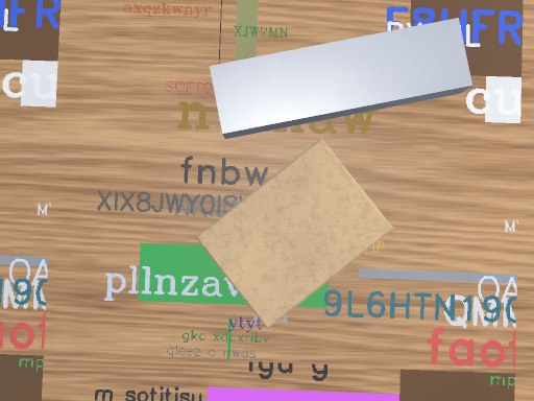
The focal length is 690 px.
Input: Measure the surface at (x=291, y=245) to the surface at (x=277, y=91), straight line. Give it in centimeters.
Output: 6.5
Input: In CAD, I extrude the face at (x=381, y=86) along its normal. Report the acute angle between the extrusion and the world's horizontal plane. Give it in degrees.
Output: 90
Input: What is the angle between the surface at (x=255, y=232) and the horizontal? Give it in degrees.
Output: 0
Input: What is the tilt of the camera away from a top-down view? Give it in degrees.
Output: 2
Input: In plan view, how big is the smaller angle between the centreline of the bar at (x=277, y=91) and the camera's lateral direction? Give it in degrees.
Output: 11
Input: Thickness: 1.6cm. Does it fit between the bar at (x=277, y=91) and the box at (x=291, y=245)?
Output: nope
